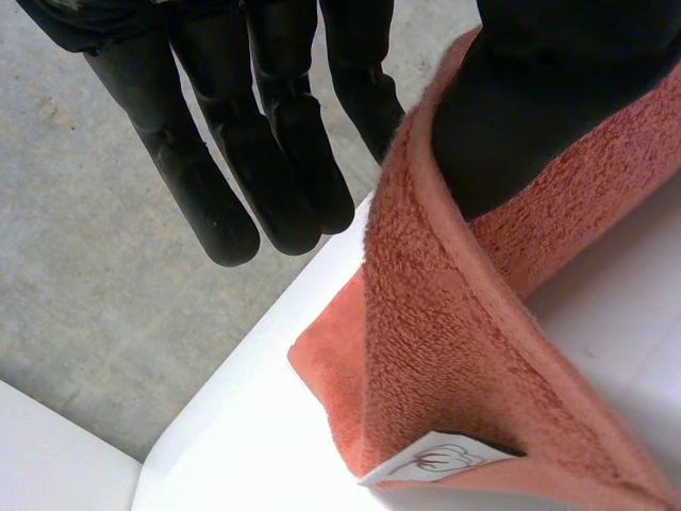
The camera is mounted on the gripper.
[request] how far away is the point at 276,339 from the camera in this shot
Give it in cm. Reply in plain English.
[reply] The point at 276,339 lies at roughly 53.0cm from the camera.
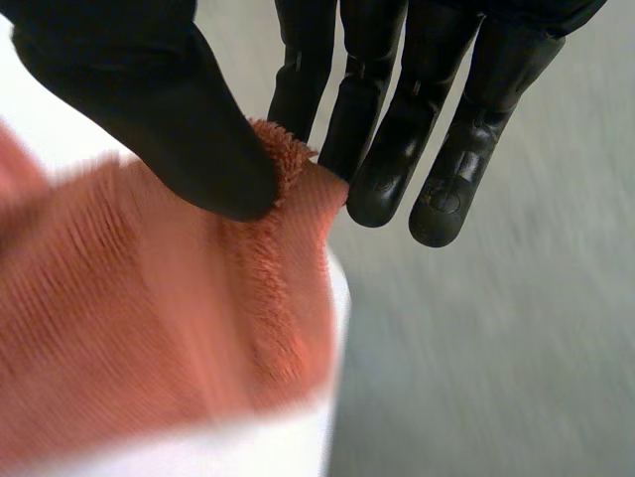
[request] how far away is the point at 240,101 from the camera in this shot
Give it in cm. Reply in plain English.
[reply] The point at 240,101 lies at roughly 54.9cm from the camera.
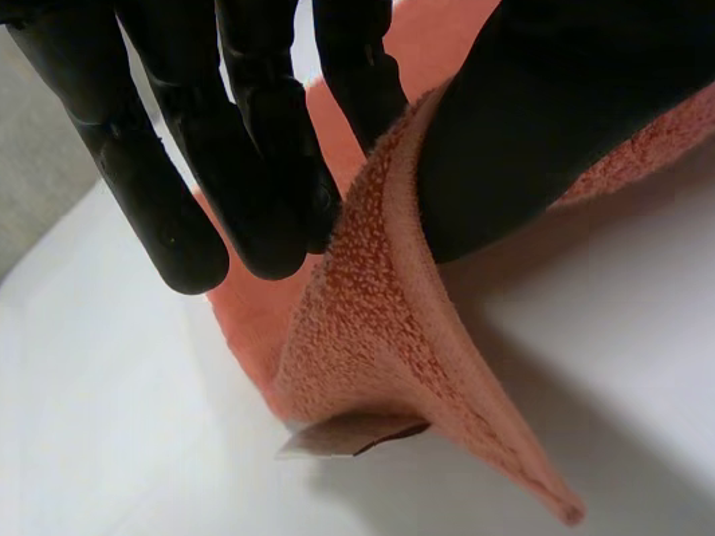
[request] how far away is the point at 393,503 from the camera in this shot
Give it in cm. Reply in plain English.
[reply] The point at 393,503 lies at roughly 18.5cm from the camera.
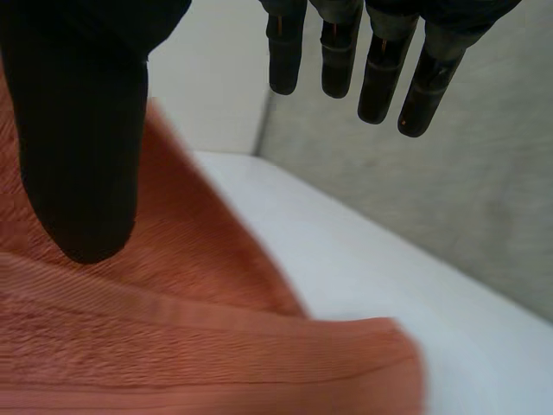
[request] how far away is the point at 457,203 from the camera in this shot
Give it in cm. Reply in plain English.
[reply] The point at 457,203 lies at roughly 54.0cm from the camera.
